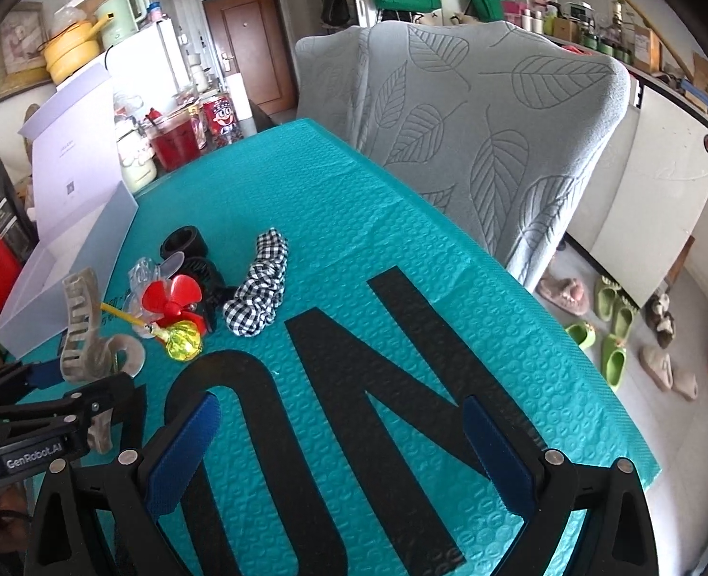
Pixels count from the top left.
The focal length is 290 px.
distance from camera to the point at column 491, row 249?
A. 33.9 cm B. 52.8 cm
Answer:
A
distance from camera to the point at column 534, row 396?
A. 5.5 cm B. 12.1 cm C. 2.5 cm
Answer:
B
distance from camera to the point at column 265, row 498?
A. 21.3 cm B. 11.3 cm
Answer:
B
